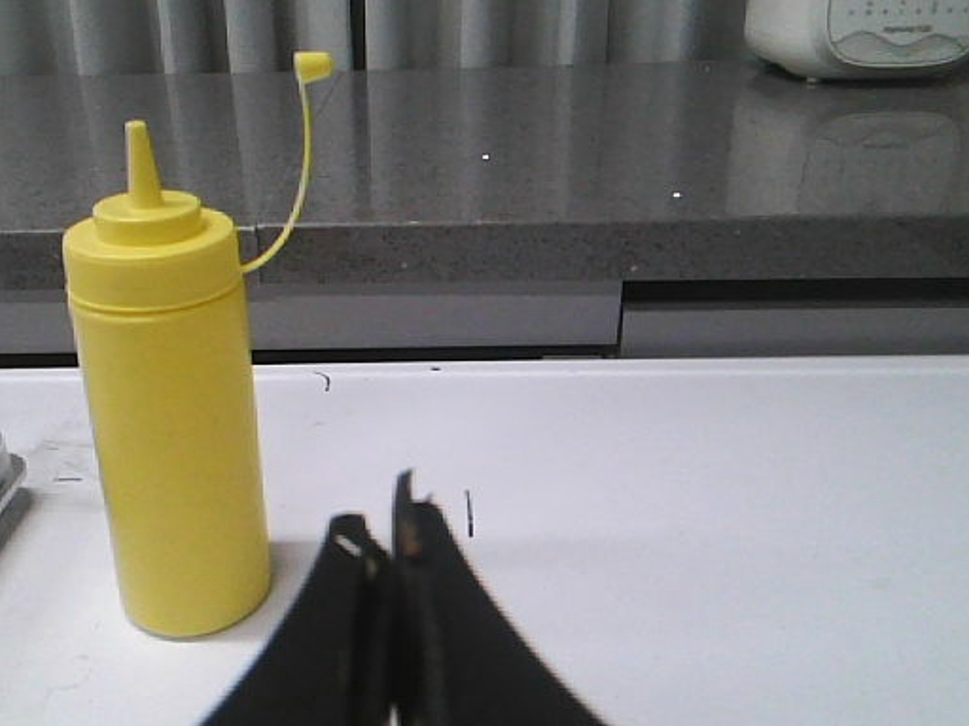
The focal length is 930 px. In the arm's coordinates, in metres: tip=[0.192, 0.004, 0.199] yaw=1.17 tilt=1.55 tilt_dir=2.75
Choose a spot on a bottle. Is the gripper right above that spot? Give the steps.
Bottle: pixel (165, 424)
Where the gripper would land: below the picture
Error right in the picture ~ -0.086 m
Error up in the picture ~ 0.199 m
Picture right, in the arm's axes = (cos(yaw), sin(yaw)) = (cos(1.17), sin(1.17)) = (0.390, 0.921)
Picture up, in the arm's axes = (-sin(yaw), cos(yaw)) = (-0.921, 0.390)
Move = error right * picture right + error up * picture up = -0.086 * (0.390, 0.921) + 0.199 * (-0.921, 0.390) = (-0.217, -0.002) m
New position = tip + move = (0.192, 0.004) + (-0.217, -0.002) = (-0.025, 0.002) m
Distance to move = sqrt((-0.217)**2 + (-0.002)**2) = 0.217 m
Lined up (within 0.02 m)? 0.217 >= 0.02, so no
